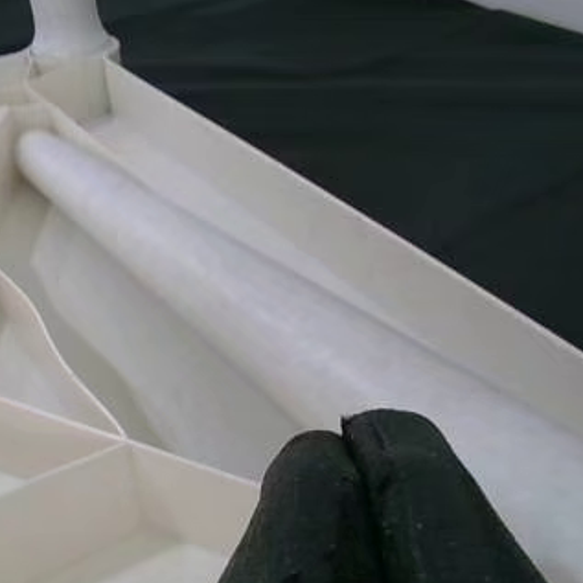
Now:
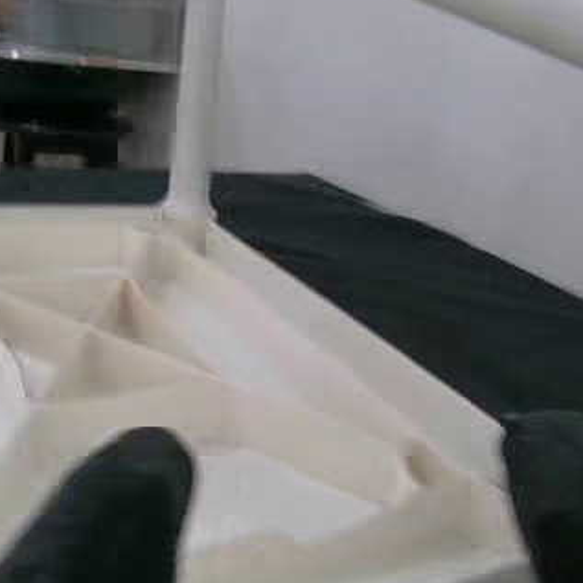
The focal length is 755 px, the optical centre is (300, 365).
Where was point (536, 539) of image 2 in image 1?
on the gripper
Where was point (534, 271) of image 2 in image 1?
[576, 25]
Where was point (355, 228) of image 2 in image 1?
[317, 16]
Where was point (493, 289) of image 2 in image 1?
[530, 68]
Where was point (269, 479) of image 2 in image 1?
out of view
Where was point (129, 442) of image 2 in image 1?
on the gripper
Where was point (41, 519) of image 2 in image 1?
on the gripper
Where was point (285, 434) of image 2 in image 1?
hidden
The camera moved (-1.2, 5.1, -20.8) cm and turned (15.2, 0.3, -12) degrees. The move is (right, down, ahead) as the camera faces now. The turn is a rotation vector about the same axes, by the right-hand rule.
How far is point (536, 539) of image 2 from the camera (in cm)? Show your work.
Match in image 1: it moves with the camera, so can't triangulate
Depth ≈ 8.7 cm
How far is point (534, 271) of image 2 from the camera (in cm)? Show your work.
Match in image 1: (576, 25)
Lens distortion: small
Corrected for the turn = (576, 25) rotated by (-15.2, -0.3, 12) degrees = (593, 302)
Shift in x = 593 - 534 = 59 px
Pixels from centre = 593 - 300 = 293 px
Depth = (focal length * move right - pixels from centre * move ahead) / shift = (755 * (-1.2) - 293 * (-20.8)) / 59 = (-906 - (-6094.4)) / 59 = 5188.4 / 59 = 87.9 cm
